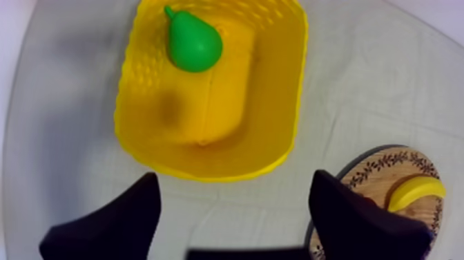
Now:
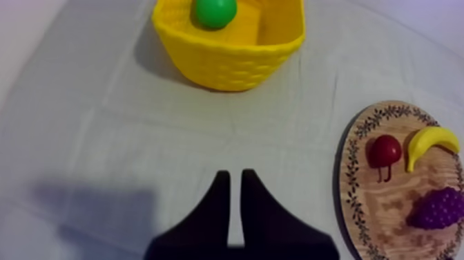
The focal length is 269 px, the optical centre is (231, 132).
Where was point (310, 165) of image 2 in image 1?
[289, 221]
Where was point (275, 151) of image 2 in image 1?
[257, 211]
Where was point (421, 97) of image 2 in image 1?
[425, 130]
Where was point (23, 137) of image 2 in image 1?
[29, 202]
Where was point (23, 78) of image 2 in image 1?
[5, 137]
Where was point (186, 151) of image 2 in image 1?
[176, 216]
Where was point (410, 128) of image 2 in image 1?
[400, 175]
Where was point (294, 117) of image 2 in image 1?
[280, 175]
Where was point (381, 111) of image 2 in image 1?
[373, 163]
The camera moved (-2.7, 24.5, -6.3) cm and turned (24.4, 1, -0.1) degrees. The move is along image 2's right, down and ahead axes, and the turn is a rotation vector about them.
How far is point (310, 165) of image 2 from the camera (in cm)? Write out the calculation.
Same point in image 1: (289, 221)
Lens distortion: too large to triangulate
Estimated depth ≈ 36.9 cm
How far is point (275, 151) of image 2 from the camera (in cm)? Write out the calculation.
Same point in image 1: (257, 211)
Lens distortion: small
Corrected for the turn = (257, 211) rotated by (-24.4, -1, 0.1) degrees = (258, 364)
Shift in y = 364 - 151 = 213 px
Pixels from centre = 364 - 132 = 232 px
Depth = (focal length * move down - pixels from centre * move ahead) / shift = (269 * 24.5 - 232 * (-6.3)) / 213 = (6590.5 - (-1461.6)) / 213 = 8052.1 / 213 = 37.8 cm
